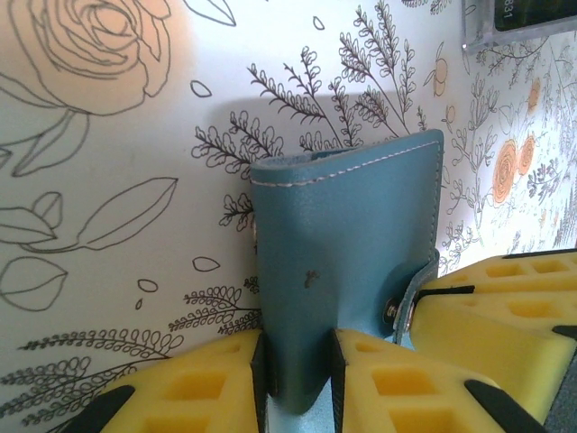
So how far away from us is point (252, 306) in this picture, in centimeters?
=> 9.1 centimeters
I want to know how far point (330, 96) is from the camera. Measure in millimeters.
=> 95 millimeters
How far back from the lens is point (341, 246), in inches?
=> 3.3 inches
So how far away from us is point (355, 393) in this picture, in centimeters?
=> 6.3 centimeters
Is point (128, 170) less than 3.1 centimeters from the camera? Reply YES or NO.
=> NO
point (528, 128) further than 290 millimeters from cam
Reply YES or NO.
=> NO
